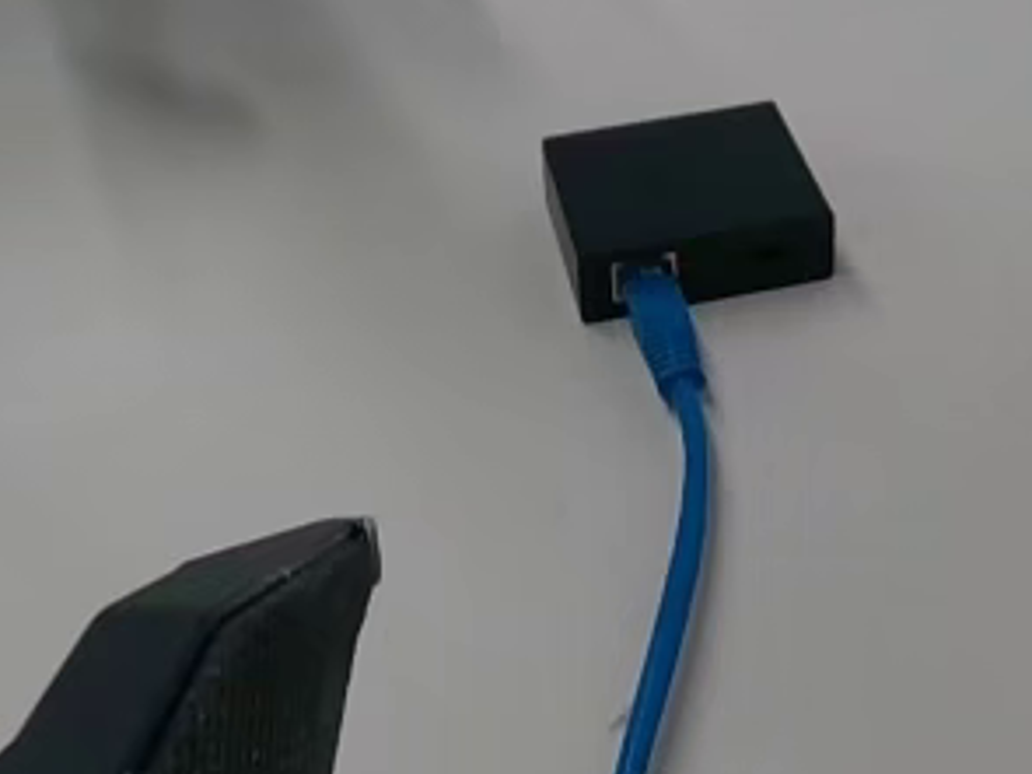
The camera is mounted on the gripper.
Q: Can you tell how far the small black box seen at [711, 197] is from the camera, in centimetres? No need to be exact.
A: 29 cm
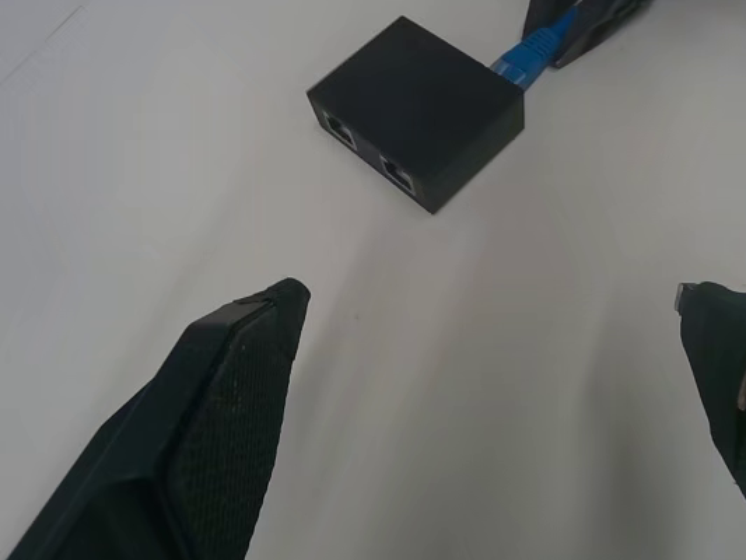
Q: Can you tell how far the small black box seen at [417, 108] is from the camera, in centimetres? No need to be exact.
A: 17 cm
